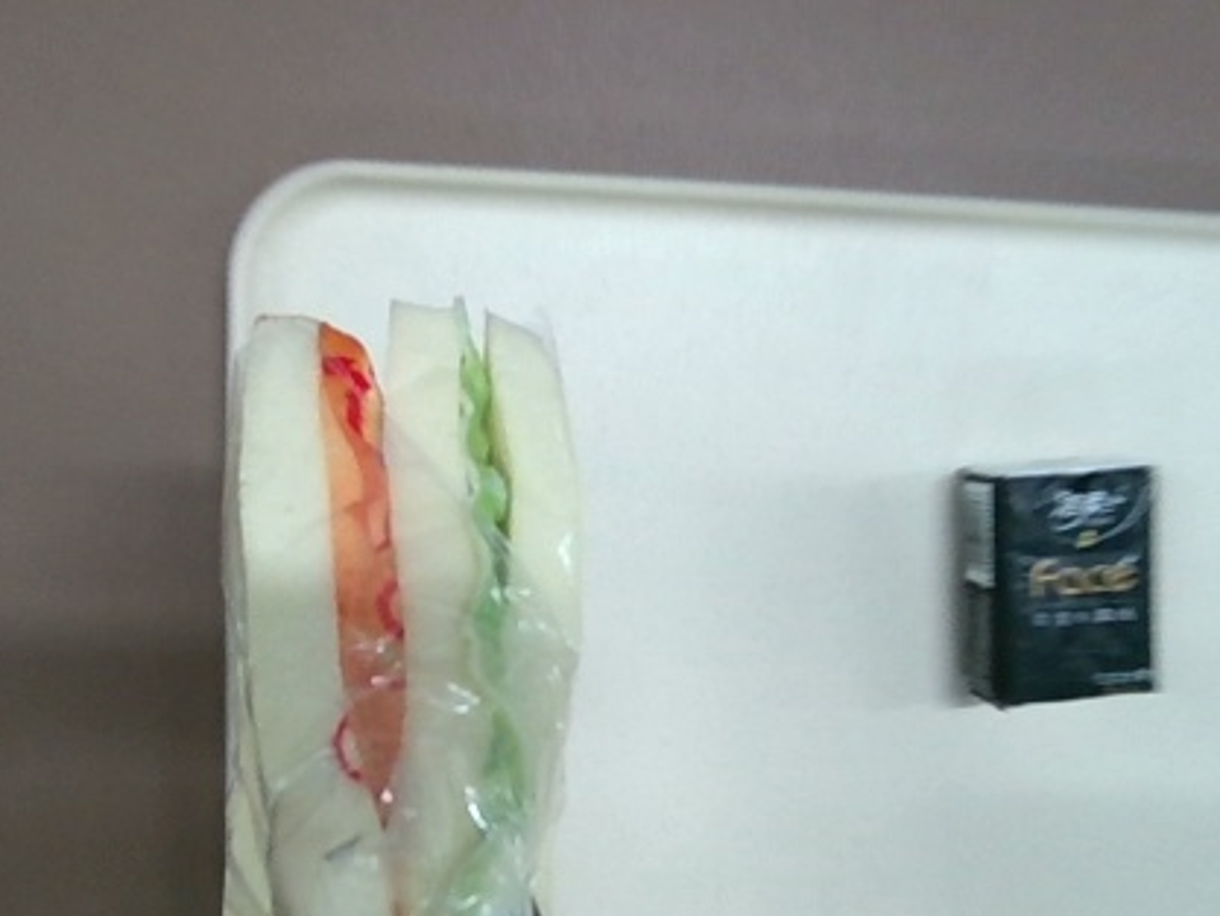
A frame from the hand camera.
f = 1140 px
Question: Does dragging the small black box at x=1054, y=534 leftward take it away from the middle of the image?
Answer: no

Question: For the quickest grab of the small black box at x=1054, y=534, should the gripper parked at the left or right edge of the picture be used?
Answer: right

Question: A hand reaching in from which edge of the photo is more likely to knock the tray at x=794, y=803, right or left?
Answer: right

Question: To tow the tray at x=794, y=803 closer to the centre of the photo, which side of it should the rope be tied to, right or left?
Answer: left

